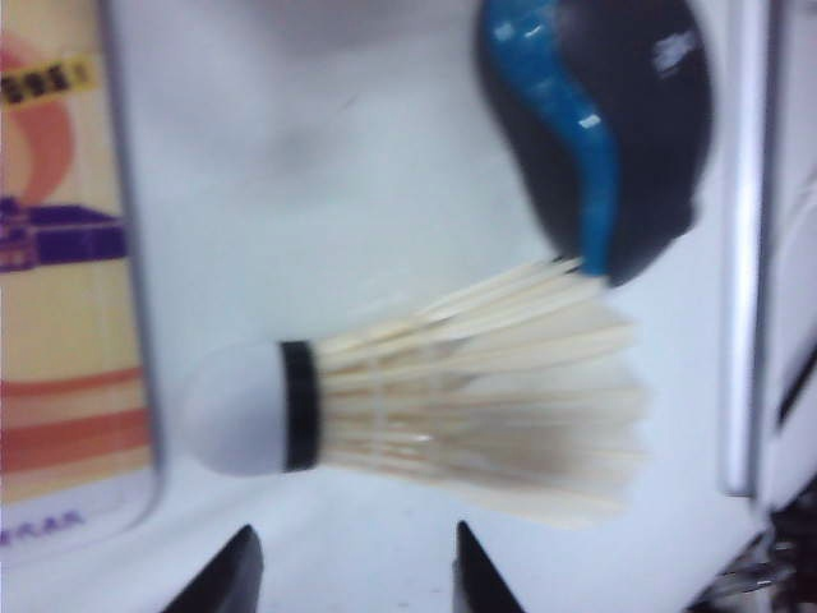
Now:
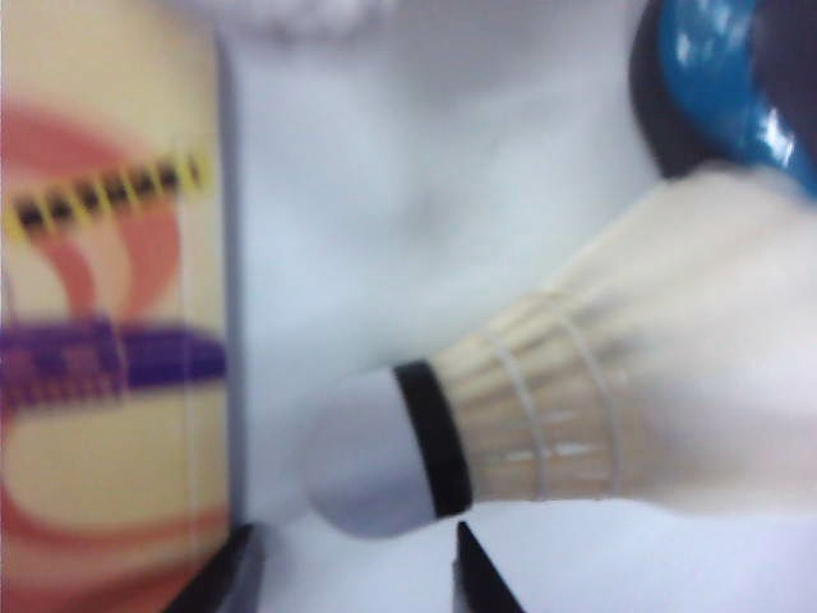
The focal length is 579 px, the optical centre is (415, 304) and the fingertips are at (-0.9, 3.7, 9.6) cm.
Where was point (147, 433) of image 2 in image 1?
[56, 304]
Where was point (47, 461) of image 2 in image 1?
out of view
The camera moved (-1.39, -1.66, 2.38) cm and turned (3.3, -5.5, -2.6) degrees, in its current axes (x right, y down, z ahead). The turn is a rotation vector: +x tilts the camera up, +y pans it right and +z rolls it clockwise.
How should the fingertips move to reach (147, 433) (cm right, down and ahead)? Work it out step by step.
Same point in image 1: (56, 304)
Lens distortion: small
With the camera's turn undone = (56, 304) rotated by (-3.3, 5.5, 2.6) degrees = (128, 322)
Parallax in y = 322 - 433 = -111 px
Pixels from centre = 322 - 304 = 18 px
Depth = (focal length * move down - pixels from centre * move ahead) / parallax = (579 * (-1.66) - 18 * 2.38) / (-111) = (-961.14 - 42.84) / (-111) = -1003.98 / (-111) = 9.0 cm
Right of the camera = (x - centre x) * depth / focal length = (147 - 415) * 9.0 / 579 = -4.2 cm
Down from the camera = (y - centre y) * depth / focal length = (433 - 304) * 9.0 / 579 = 2.0 cm
Offset = (right, down, depth) - fingertips = (-4.2, 2.0, 9.0) - (-0.9, 3.7, 9.6) = (-3.3, -1.7, -0.6) cm
Would the fingertips close on that exact spot? maybe
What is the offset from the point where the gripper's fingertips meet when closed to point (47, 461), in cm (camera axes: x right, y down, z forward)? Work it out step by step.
Same point in image 1: out of view, so can't triangulate
Depth by eye ≈ 8.3 cm
Right of the camera = (x - centre x) * depth / focal length = (47 - 415) * 8.3 / 579 = -5.3 cm
Down from the camera = (y - centre y) * depth / focal length = (461 - 304) * 8.3 / 579 = 2.3 cm
Offset = (right, down, depth) - fingertips = (-5.3, 2.3, 8.3) - (-0.9, 3.7, 9.6) = (-4.4, -1.4, -1.3) cm
Would the fingertips close on that exact spot? no
